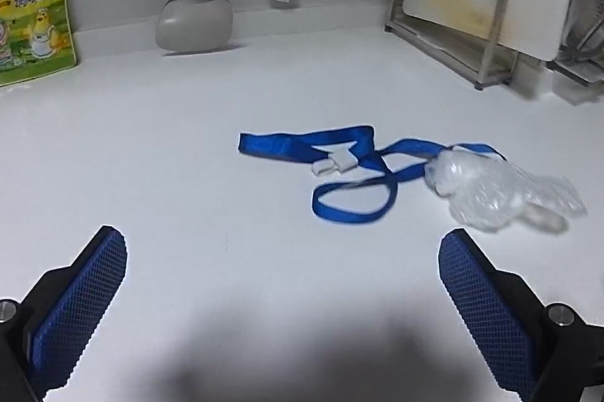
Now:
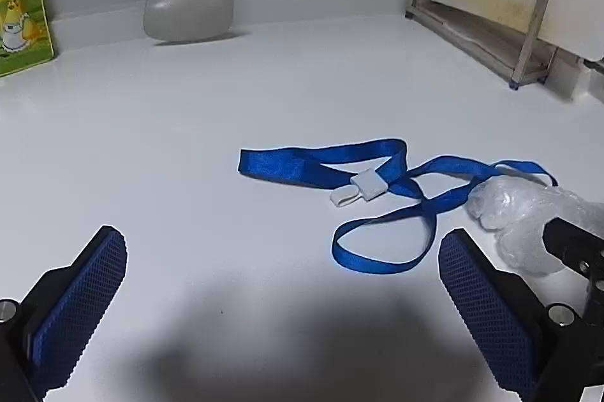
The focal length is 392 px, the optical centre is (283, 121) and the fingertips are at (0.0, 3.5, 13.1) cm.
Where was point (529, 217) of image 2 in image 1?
[473, 182]
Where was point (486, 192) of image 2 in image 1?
[438, 162]
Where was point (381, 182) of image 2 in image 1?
[352, 158]
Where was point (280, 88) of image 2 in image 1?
[272, 89]
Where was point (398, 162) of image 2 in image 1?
[367, 143]
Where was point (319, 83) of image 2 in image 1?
[305, 85]
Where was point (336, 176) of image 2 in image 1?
[316, 153]
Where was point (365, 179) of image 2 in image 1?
[340, 156]
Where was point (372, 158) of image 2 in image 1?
[346, 141]
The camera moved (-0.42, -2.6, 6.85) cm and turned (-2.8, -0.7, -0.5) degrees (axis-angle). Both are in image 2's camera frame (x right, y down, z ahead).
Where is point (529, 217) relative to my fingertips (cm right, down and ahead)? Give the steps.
Match in image 1: (473, 182)
Lens distortion: too large to triangulate
Estimated depth ≈ 20.1 cm
Right of the camera ≈ 15.1 cm
Down from the camera ≈ 5.9 cm
From the fingertips = (right, down, depth) - fingertips = (15.1, 5.9, 20.1) - (0.0, 3.5, 13.1) = (15.1, 2.4, 7.0) cm
Is that point where the fingertips would close? no
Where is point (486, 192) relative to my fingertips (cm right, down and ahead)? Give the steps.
Match in image 1: (438, 162)
Lens distortion: too large to triangulate
Estimated depth ≈ 22.4 cm
Right of the camera ≈ 13.0 cm
Down from the camera ≈ 4.5 cm
From the fingertips = (right, down, depth) - fingertips = (13.0, 4.5, 22.4) - (0.0, 3.5, 13.1) = (13.0, 1.0, 9.3) cm
Is that point where the fingertips would close? no
